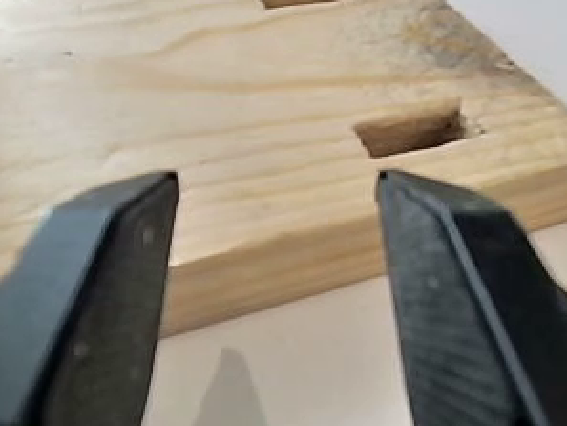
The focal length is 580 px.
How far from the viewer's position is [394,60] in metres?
0.178

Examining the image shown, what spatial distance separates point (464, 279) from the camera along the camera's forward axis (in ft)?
0.221

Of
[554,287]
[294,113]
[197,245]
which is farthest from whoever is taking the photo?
[294,113]

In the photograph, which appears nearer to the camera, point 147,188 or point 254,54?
point 147,188

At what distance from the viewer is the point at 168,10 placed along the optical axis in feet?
0.614

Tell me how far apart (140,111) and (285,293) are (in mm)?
62

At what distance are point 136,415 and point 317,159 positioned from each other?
0.276 ft

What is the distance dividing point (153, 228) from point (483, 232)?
0.045 metres

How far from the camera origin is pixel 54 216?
73 mm

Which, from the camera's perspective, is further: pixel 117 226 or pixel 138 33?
pixel 138 33

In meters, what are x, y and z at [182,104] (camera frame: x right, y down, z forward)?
(-0.028, -0.030, 0.157)

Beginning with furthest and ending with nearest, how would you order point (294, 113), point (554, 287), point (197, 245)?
point (294, 113) > point (197, 245) > point (554, 287)

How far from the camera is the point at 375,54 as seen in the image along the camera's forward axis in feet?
0.585

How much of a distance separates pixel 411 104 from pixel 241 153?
5.3cm

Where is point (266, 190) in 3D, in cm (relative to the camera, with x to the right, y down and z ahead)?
(-0.4, -0.6, 13.9)

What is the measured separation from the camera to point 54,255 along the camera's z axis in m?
0.068

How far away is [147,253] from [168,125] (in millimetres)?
76

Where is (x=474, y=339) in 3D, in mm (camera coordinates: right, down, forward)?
(21, 13, 65)

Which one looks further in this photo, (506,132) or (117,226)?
(506,132)

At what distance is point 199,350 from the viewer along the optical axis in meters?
0.140

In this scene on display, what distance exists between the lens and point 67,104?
0.154 meters

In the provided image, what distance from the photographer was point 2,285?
6.4 cm
